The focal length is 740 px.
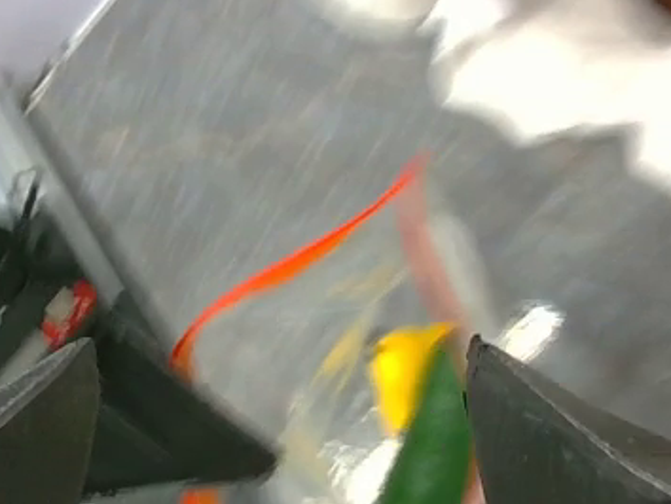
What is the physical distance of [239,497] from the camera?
51.7 centimetres

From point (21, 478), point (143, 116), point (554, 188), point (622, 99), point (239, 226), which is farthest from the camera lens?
point (143, 116)

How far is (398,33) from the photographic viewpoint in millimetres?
568

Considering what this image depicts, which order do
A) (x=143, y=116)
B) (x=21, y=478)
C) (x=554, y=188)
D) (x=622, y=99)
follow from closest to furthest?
1. (x=21, y=478)
2. (x=622, y=99)
3. (x=554, y=188)
4. (x=143, y=116)

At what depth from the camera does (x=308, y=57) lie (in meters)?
0.603

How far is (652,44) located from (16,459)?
44.6 centimetres

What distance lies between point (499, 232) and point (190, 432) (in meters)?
0.291

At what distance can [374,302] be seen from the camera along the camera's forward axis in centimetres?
51.3

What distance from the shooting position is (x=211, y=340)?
0.567 metres

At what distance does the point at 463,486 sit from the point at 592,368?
10.2 centimetres

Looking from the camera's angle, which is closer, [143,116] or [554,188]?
[554,188]

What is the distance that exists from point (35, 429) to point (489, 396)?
0.253ft

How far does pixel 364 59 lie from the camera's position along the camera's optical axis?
57.6 centimetres

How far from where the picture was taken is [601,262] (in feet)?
1.481

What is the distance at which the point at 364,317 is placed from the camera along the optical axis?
0.513m

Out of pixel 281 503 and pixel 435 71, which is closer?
pixel 281 503

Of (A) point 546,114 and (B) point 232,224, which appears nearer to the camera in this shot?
(A) point 546,114

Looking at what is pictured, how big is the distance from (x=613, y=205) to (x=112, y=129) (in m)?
0.453

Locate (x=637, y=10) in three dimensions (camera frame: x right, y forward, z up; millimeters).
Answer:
(185, 467, 149)

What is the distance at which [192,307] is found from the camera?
587mm

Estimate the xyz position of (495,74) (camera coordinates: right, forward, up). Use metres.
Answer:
(0.106, 0.502, 0.118)

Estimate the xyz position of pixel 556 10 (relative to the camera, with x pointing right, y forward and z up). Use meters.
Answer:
(0.140, 0.483, 0.154)

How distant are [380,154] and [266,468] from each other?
1.067 ft
